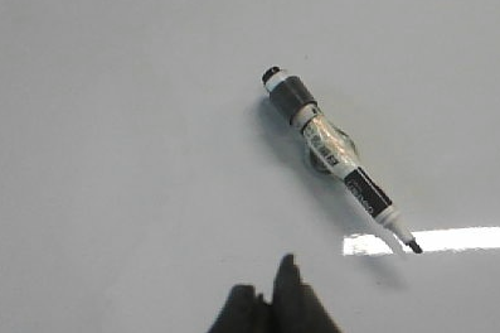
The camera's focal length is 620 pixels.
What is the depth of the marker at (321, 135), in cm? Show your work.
Real size ≈ 13.8 cm
Edge pixels: (268, 69), (415, 252)
Size in the image = √((415 − 268)² + (252 − 69)²) = 235 px
Depth = focal length × real size ÷ size in the image = 620 × 13.8 ÷ 235 = 36.4 cm
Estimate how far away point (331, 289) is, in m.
0.37
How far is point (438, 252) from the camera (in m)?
0.37
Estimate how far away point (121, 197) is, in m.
0.38
